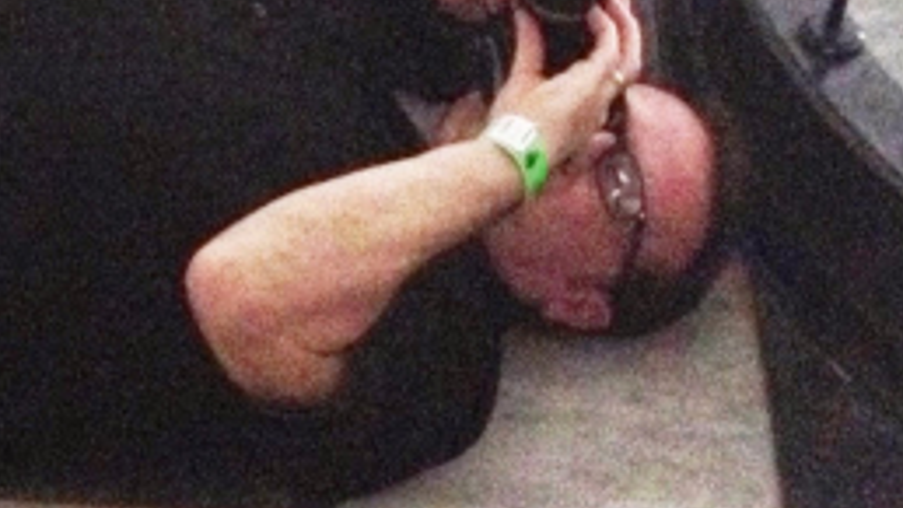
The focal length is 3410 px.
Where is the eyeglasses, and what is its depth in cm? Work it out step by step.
Position in the image: (624, 190)
Edges: (617, 99), (631, 275)
Size in pixels = sqrt((631 - 617)^2 + (275 - 99)^2) = 177 px
True size: about 13.4 cm
Depth = focal length * true size / size in pixels = 3410 * 13.4 / 177 = 258.2 cm
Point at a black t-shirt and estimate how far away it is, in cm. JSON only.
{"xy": [113, 201], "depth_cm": 255.4}
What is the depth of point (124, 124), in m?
2.56
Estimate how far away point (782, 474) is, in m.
2.73
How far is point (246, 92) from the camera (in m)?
2.58
